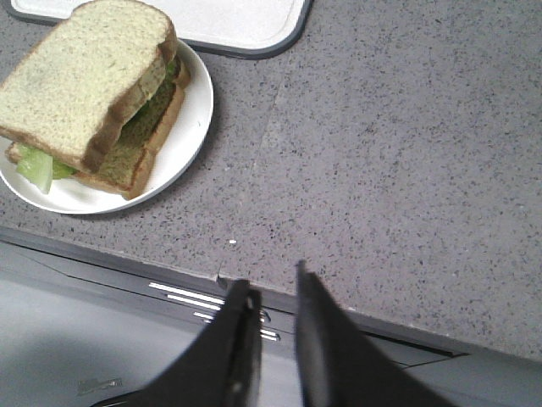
Measured in 3D, the distance from point 240,147 to point 41,25 is 25.5 centimetres.
Taking depth into account, point 379,14 and point 286,289 are 26.8 centimetres apart.
The camera's distance to point 373,47 is greater than its distance to point 401,326 by 10.0 centimetres.
The depth of point 282,209 is 31.4 centimetres.
The camera is separated from point 379,14 by 38.9 centimetres.
